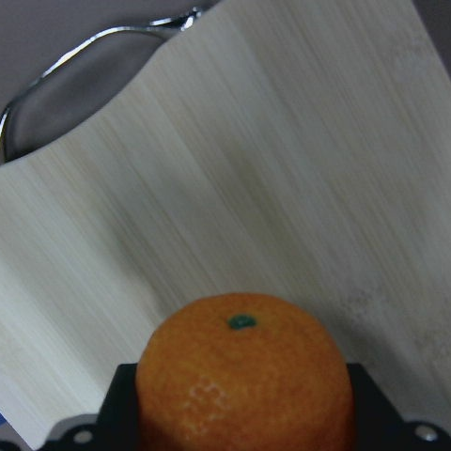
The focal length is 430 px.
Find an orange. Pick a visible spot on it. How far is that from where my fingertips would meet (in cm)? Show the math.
Where the fingertips would meet: at (237, 383), depth ≈ 16.0 cm
Orange: at (241, 371), depth ≈ 11.6 cm
Forward = object depth - fingertip depth = 11.6 - 16.0 = -4.4 cm
Right of the fingertips ≈ -0.2 cm
Down from the fingertips ≈ -1.9 cm
Straight-line distance = sqrt(forward^2 + right^2 + down^2) = sqrt((-4.4)^2 + (-0.2)^2 + (-1.9)^2) = 4.8 cm
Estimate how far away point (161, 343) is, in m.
0.13
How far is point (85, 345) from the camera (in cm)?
20.1
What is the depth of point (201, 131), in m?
0.17
